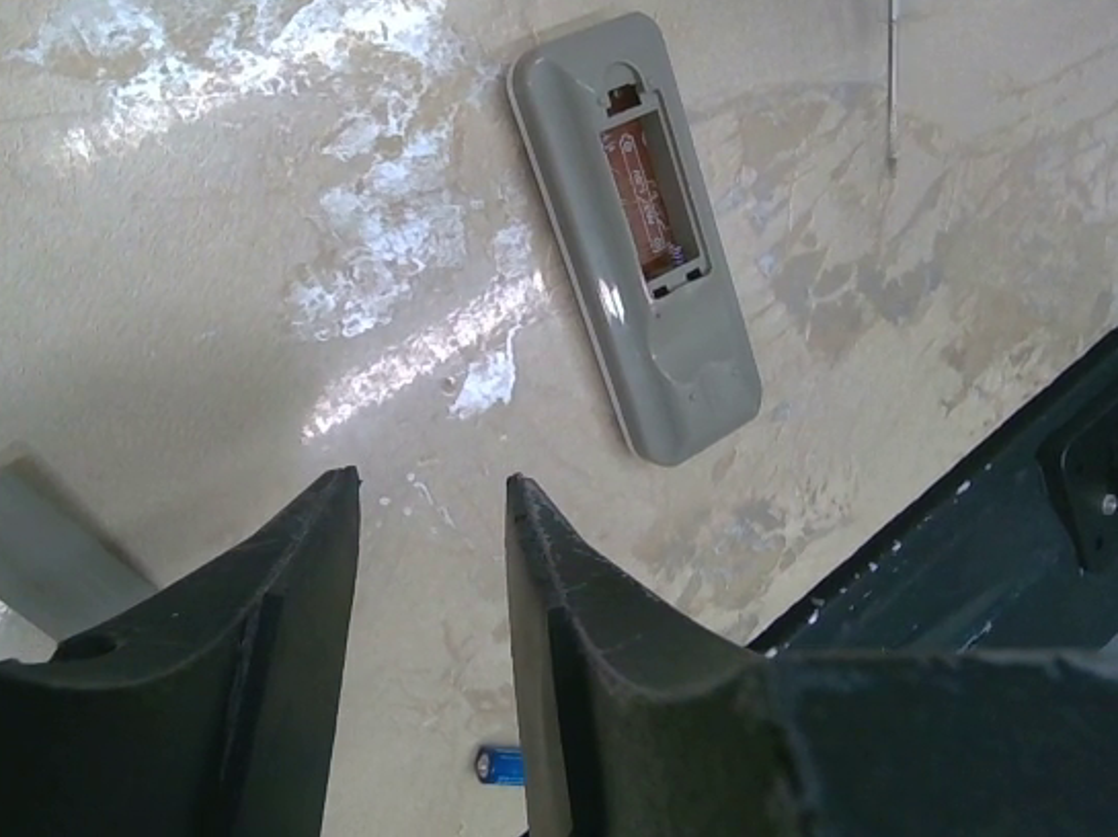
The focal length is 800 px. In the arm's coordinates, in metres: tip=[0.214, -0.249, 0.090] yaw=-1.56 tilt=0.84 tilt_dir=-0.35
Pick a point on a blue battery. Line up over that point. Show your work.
Blue battery: at (499, 766)
Where the gripper would land: (335, 427)
Error right in the image ≈ 0.051 m
Error up in the image ≈ -0.110 m
Image right, in the arm's axes = (cos(yaw), sin(yaw)) = (cos(-1.56), sin(-1.56)) = (0.011, -1.000)
Image up, in the arm's axes = (-sin(yaw), cos(yaw)) = (1.000, 0.011)
Move = error right × image right + error up × image up = 0.051 × (0.011, -1.000) + (-0.110) × (1.000, 0.011) = (-0.109, -0.052) m
Target = tip + move = (0.214, -0.249) + (-0.109, -0.052) = (0.105, -0.301) m
Distance to move = √((-0.109)² + (-0.052)²) = 0.121 m
Already lined up (within 0.02 m)? 0.121 ≥ 0.02, so no
